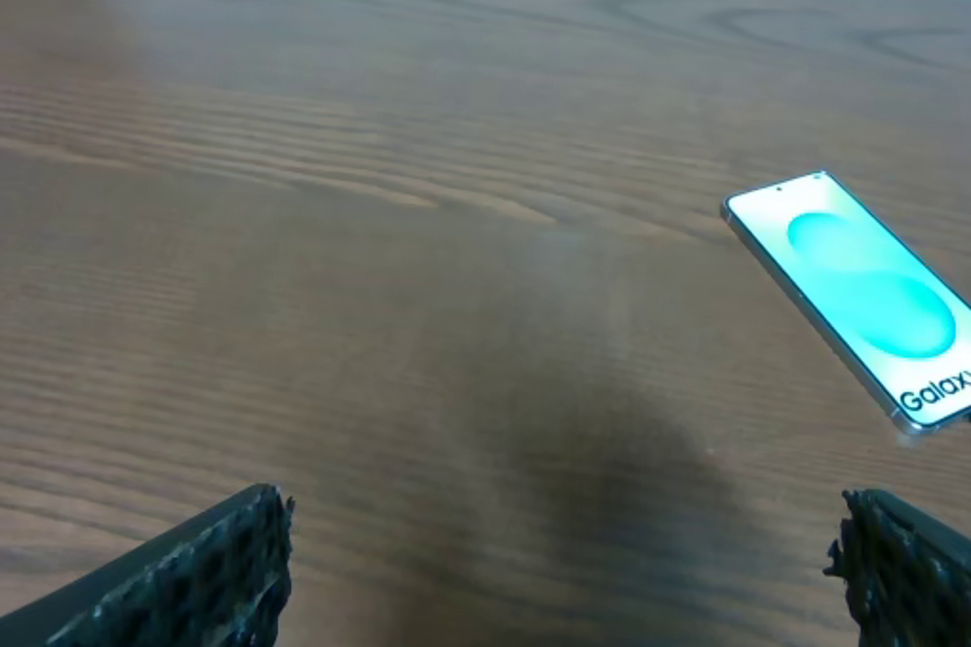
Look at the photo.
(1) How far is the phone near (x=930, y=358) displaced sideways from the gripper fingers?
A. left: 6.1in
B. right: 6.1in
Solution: B
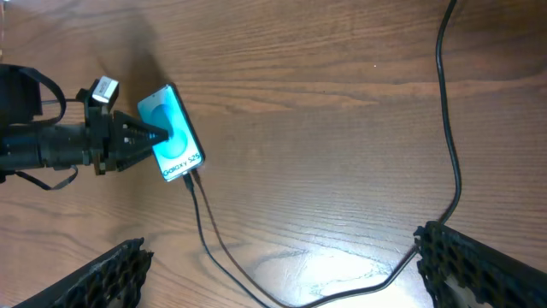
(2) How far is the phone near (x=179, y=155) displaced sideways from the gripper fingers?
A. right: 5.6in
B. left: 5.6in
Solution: B
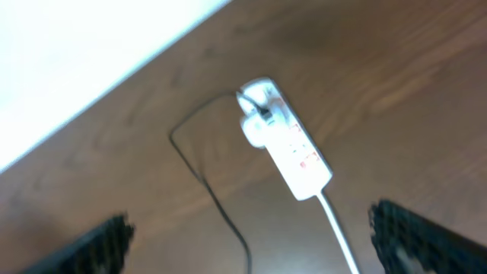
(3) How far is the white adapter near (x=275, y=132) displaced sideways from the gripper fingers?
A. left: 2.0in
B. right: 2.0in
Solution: B
